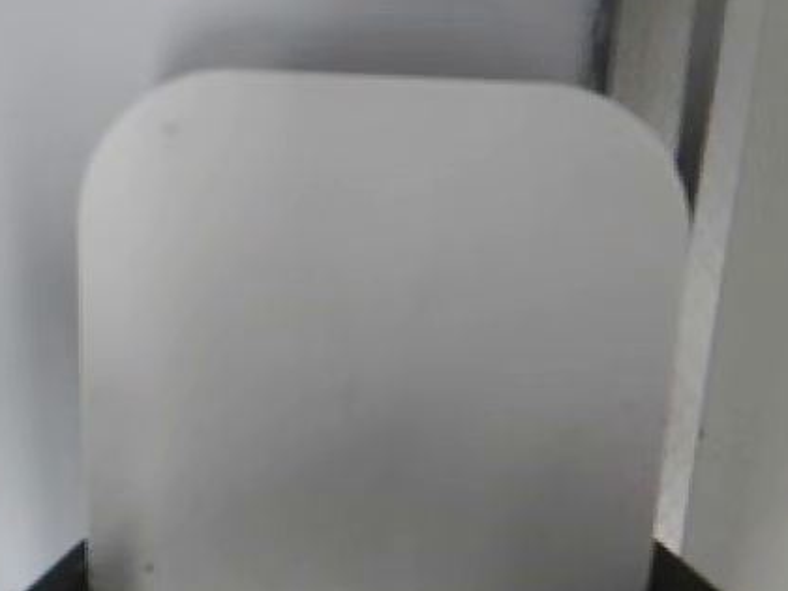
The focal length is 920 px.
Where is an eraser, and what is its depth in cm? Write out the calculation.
Location: (364, 394)
Edge pixels: (90, 477), (655, 477)
Apparent size = 655 - 90 = 565 px
Physical size ≈ 5.9 cm
Distance = focal length · physical size / apparent size = 920 · 5.9 / 565 = 9.6 cm
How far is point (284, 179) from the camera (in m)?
0.090
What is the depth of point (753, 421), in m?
0.138
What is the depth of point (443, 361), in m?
0.094
